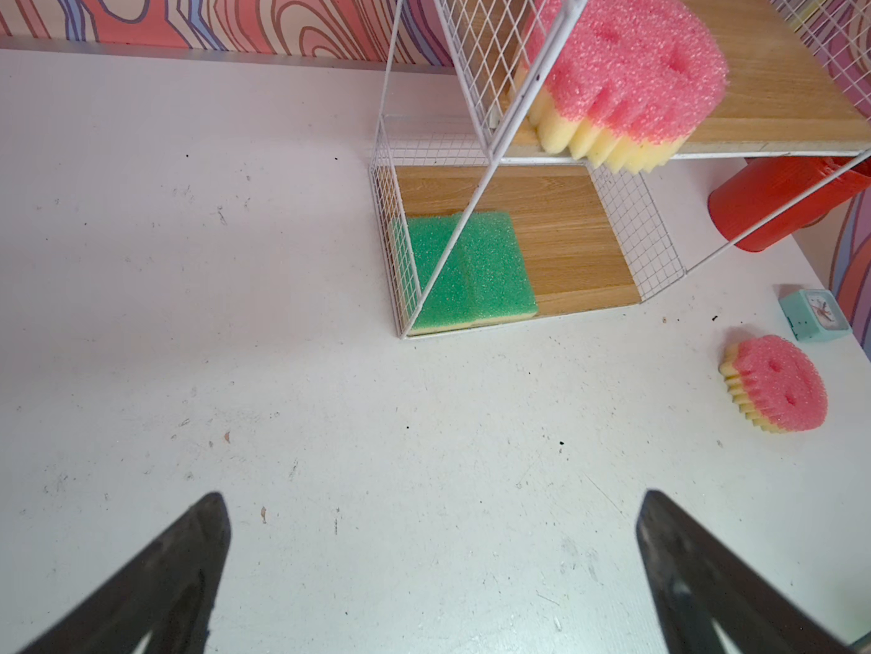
the rectangular sponge near [480, 292] to the small mint-green clock near [810, 308] straight line ... 45 cm
farther from camera (the small mint-green clock near [810, 308] vs the rectangular sponge near [480, 292]) ... the small mint-green clock
width (the pink smiley sponge near [773, 380]) ... 10 cm
the pink smiley sponge near [773, 380] z-depth ... 46 cm
